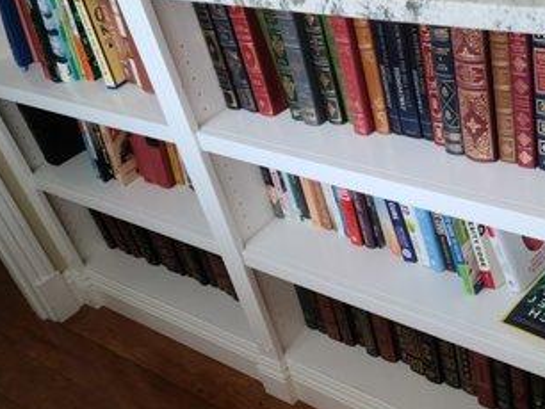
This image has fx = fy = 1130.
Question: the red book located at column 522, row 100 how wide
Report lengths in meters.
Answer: 0.03 metres

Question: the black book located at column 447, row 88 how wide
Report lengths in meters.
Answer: 0.03 metres

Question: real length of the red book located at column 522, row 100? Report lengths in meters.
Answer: 0.21 metres

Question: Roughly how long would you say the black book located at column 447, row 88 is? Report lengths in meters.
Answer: 0.22 metres

